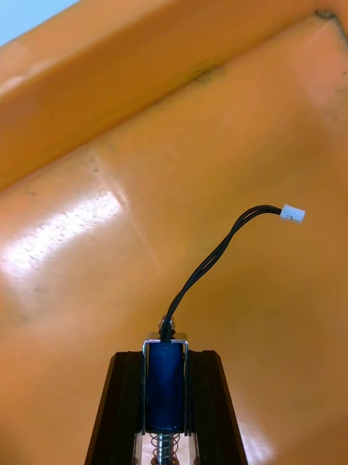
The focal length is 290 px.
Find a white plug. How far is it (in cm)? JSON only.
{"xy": [293, 213], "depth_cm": 16.0}
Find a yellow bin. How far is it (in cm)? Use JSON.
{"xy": [217, 130], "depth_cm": 15.9}
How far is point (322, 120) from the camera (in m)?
0.16
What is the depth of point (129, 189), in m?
0.16
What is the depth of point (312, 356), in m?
0.16
